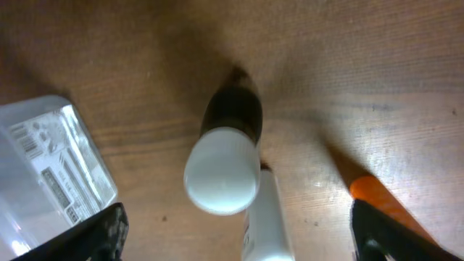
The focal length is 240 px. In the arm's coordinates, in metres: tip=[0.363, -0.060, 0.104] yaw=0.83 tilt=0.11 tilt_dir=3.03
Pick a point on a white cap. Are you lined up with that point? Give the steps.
White cap: pixel (221, 173)
Spot straight below the gripper: (229, 216)
Offset right in the picture ≈ -0.003 m
Offset up in the picture ≈ 0.020 m
Picture right, in the arm's axes = (cos(yaw), sin(yaw)) = (cos(0.83), sin(0.83)) = (0.675, 0.738)
Picture up, in the arm's axes = (-sin(yaw), cos(yaw)) = (-0.738, 0.675)
Move = offset right × picture right + offset up × picture up = -0.003 × (0.675, 0.738) + 0.020 × (-0.738, 0.675) = (-0.017, 0.011) m
New position = tip + move = (0.363, -0.060) + (-0.017, 0.011) = (0.346, -0.049) m
Length of the move = √((-0.017)² + 0.011²) = 0.02025 m
Lined up (within 0.02 m)? 0.02025 ≥ 0.02, so no
